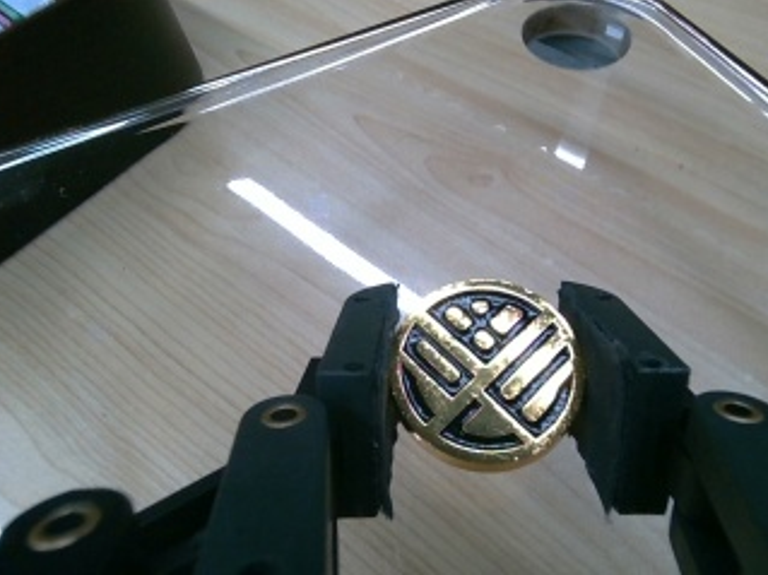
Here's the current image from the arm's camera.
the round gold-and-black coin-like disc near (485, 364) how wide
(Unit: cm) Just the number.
2.8
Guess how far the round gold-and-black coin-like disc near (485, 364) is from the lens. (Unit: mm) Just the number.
76
